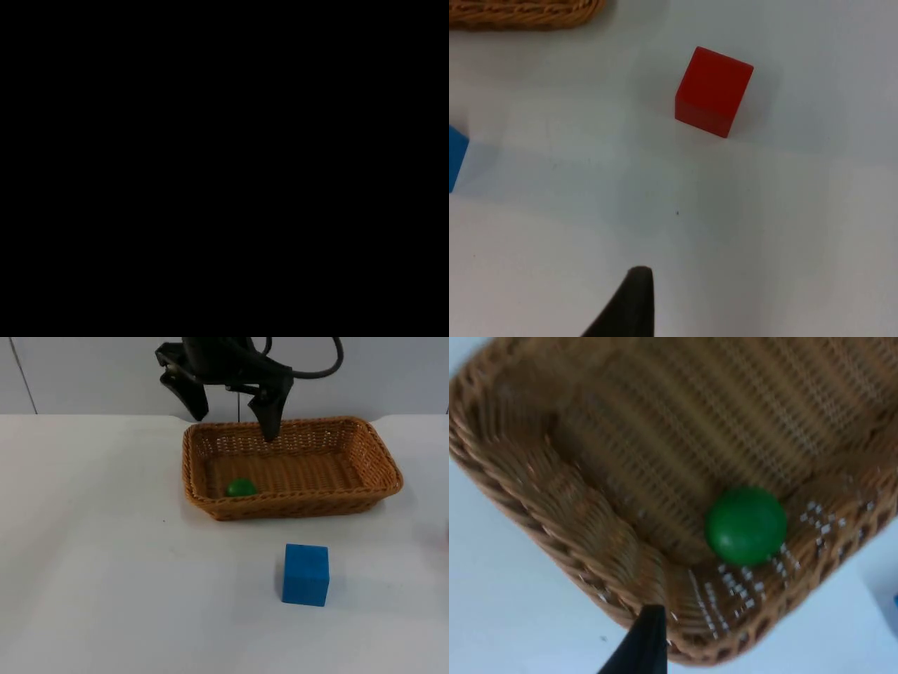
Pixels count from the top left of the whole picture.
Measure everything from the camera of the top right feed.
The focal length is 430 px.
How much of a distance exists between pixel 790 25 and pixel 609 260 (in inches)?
10.56

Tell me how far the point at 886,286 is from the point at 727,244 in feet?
0.422

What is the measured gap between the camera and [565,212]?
1.163ft

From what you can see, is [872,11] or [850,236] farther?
[872,11]

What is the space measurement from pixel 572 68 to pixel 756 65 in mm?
166

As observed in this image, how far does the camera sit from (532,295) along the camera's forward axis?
0.338 meters

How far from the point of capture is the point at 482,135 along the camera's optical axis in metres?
0.371

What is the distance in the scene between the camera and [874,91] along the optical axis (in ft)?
1.259

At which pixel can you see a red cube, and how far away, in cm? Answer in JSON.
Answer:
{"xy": [713, 91], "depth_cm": 33.1}

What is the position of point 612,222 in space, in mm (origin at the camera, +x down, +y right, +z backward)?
(34, -49, -353)

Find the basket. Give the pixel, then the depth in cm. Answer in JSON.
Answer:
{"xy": [526, 13], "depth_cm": 33.6}

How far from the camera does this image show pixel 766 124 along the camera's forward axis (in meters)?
0.375

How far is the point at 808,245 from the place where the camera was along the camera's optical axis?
0.349 metres

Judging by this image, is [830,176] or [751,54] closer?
[830,176]

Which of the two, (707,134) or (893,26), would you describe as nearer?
(707,134)

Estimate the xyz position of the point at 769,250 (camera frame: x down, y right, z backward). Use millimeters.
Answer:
(57, 79, -348)

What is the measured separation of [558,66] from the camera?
1.271 ft

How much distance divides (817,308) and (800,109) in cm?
16.7

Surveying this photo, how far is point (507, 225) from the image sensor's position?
35.2 centimetres
